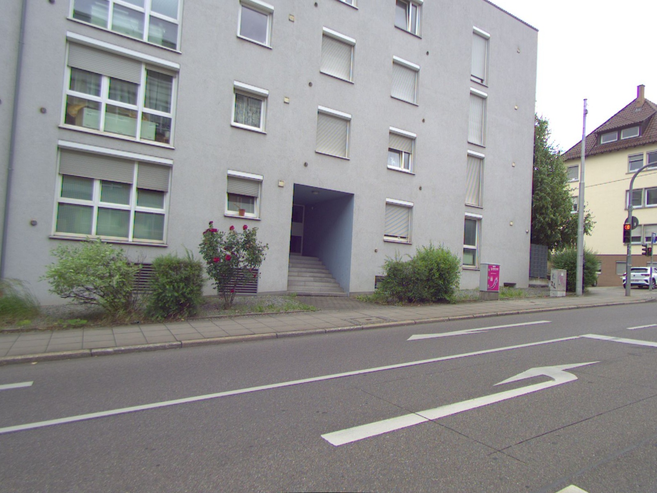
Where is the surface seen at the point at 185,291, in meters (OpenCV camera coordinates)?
(-3.34, 1.01, 9.48)

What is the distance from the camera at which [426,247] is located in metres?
13.6

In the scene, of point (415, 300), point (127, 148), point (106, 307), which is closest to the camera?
point (106, 307)

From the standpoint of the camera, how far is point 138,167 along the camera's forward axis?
11480mm

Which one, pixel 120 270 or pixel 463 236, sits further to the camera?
pixel 463 236

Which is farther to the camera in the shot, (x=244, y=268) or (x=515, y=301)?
(x=515, y=301)

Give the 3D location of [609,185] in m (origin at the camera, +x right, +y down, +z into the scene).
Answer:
(24.46, -5.07, 35.11)

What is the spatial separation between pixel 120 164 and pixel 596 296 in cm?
1733

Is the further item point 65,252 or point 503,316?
point 503,316

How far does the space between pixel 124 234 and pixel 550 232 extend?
20218mm

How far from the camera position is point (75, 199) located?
10.7m

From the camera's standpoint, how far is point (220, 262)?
1078cm

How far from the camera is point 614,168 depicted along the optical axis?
35.0m

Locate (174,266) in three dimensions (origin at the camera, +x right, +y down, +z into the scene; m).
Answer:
(-3.62, 0.46, 9.53)

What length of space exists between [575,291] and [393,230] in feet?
28.2

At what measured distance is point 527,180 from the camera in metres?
20.5

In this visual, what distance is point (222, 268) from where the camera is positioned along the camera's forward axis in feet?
35.8

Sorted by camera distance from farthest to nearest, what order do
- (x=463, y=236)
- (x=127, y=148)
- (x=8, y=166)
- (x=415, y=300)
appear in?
(x=463, y=236) → (x=415, y=300) → (x=127, y=148) → (x=8, y=166)

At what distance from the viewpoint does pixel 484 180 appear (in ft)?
61.6

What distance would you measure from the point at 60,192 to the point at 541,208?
69.0 ft

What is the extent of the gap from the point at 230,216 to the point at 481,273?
9.00 metres

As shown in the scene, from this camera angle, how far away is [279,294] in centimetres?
1310

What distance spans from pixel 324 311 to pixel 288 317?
1.21m
